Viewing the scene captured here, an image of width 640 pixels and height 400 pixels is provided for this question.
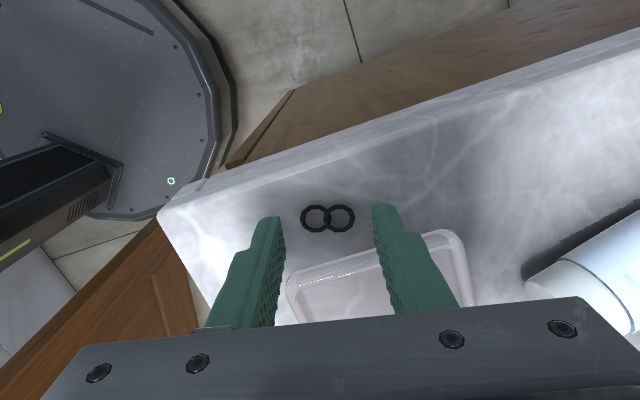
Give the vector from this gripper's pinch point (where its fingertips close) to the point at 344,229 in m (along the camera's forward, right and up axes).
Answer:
(0.012, 0.009, -0.002)

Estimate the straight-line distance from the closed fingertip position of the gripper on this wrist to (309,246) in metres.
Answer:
0.03

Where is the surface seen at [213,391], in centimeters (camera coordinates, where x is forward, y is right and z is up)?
(6.2, -1.9, -3.5)

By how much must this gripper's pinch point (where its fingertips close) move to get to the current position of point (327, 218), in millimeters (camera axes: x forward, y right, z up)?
(10, 0, 4)

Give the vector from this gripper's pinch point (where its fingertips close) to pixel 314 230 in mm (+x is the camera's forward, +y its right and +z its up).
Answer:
(14, -7, -2)

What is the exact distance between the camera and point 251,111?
0.99 metres

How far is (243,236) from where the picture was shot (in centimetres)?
18.1

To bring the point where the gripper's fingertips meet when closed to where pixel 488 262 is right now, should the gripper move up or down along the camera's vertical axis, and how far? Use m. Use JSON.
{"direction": "down", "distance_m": 0.021}

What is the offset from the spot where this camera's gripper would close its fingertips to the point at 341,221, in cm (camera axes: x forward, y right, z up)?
(1.4, 0.7, 0.2)

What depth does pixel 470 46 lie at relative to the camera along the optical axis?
382 millimetres

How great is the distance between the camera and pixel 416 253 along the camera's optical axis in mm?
116

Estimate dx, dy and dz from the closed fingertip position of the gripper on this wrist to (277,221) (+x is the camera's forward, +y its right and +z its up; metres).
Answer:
(-0.009, -0.023, 0.004)

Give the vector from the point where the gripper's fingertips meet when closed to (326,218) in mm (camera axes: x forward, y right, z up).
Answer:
(10, 0, 4)

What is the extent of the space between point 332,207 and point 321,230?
0.01 m

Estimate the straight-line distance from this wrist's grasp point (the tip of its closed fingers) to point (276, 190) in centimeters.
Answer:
3.2

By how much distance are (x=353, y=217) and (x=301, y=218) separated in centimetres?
2.6

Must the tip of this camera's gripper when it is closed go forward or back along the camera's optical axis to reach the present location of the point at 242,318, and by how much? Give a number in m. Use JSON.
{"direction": "back", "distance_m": 0.065}

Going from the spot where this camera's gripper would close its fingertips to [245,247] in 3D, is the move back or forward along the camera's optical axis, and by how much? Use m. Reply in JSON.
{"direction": "forward", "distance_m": 0.021}

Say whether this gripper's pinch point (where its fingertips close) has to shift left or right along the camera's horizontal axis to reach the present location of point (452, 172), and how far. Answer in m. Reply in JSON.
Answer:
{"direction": "right", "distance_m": 0.061}
